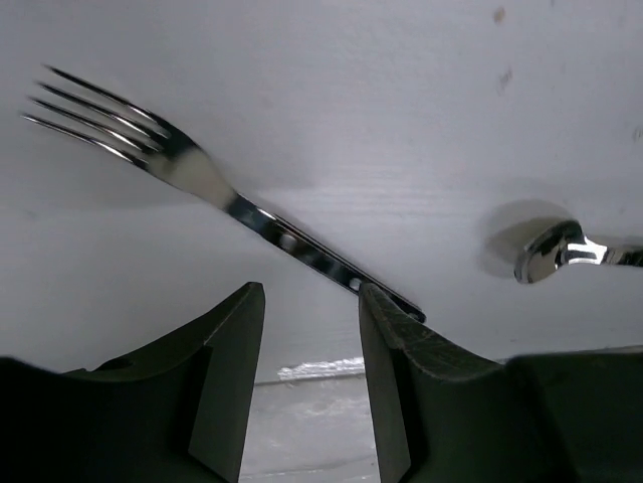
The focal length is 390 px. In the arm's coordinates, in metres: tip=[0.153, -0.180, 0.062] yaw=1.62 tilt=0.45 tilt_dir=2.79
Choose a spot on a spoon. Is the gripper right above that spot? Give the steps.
Spoon: pixel (561, 246)
Going straight down, the gripper lands at: (293, 236)
Error right in the image ~ 0.146 m
Error up in the image ~ -0.015 m
Image right, in the arm's axes = (cos(yaw), sin(yaw)) = (cos(1.62), sin(1.62)) = (-0.049, 0.999)
Image up, in the arm's axes = (-sin(yaw), cos(yaw)) = (-0.999, -0.049)
Move = error right * image right + error up * image up = 0.146 * (-0.049, 0.999) + (-0.015) * (-0.999, -0.049) = (0.008, 0.147) m
Target = tip + move = (0.153, -0.180) + (0.008, 0.147) = (0.161, -0.033) m
Length of the move = sqrt(0.008**2 + 0.147**2) = 0.147 m
Lined up (within 0.02 m)? 0.147 >= 0.02, so no
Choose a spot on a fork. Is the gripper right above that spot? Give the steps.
Fork: pixel (144, 140)
Going straight down, the gripper lands at: (293, 236)
Error right in the image ~ -0.060 m
Error up in the image ~ 0.048 m
Image right, in the arm's axes = (cos(yaw), sin(yaw)) = (cos(1.62), sin(1.62)) = (-0.049, 0.999)
Image up, in the arm's axes = (-sin(yaw), cos(yaw)) = (-0.999, -0.049)
Move = error right * image right + error up * image up = -0.060 * (-0.049, 0.999) + 0.048 * (-0.999, -0.049) = (-0.045, -0.062) m
Target = tip + move = (0.153, -0.180) + (-0.045, -0.062) = (0.108, -0.242) m
Length of the move = sqrt((-0.045)**2 + (-0.062)**2) = 0.077 m
Lined up (within 0.02 m)? 0.077 >= 0.02, so no
